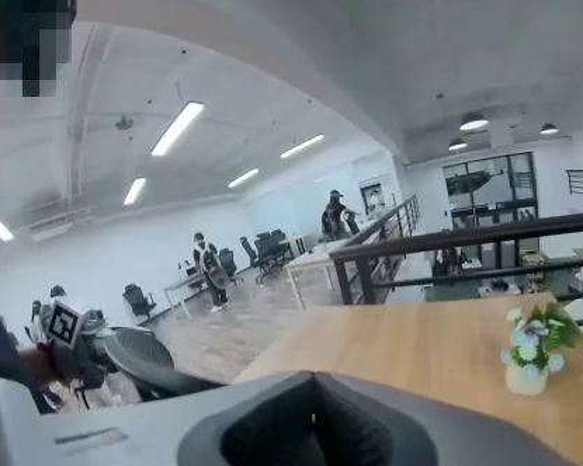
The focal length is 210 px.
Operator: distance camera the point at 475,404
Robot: 32.5cm
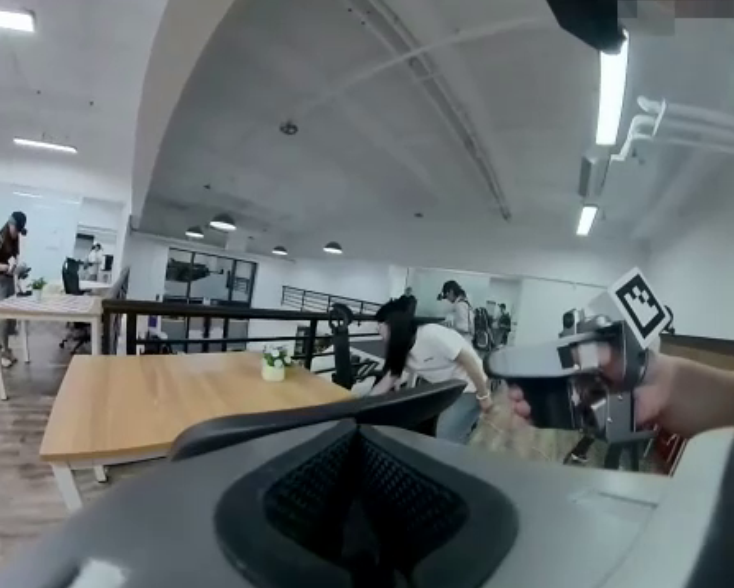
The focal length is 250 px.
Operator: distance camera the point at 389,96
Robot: 239.7cm
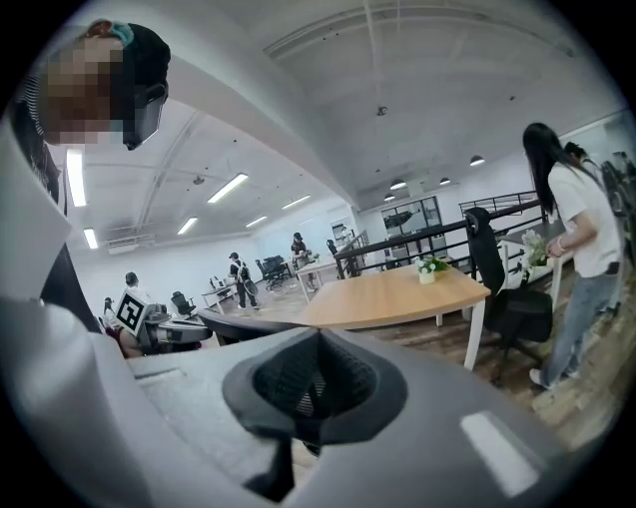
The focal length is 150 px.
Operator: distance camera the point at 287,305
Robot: 342.2cm
